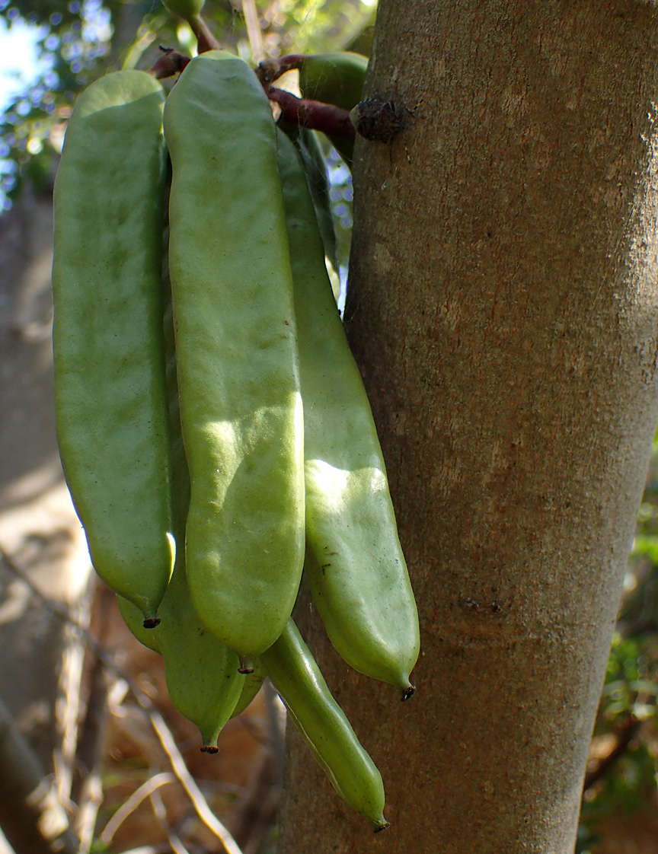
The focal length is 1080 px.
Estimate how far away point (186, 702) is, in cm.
22.8
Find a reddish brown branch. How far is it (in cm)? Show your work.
Position in the image: (313, 113)
Edge pixels: (265, 90), (355, 132)
Size in pixels = √((355 − 265)² + (132 − 90)²) = 99 px
Real size ≈ 2.6 cm
Distance from the camera = focal length × real size ÷ size in pixels = 1080 × 2.6 ÷ 99 = 28.4 cm
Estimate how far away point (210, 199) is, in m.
0.238
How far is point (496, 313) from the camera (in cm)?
24.5
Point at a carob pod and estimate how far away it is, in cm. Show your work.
Position in the image: (237, 355)
Edge pixels: (215, 51), (245, 666)
Size in pixels = √((245 − 215)² + (666 − 51)²) = 616 px
Real size ≈ 12.8 cm
Distance from the camera = focal length × real size ÷ size in pixels = 1080 × 12.8 ÷ 616 = 22.4 cm
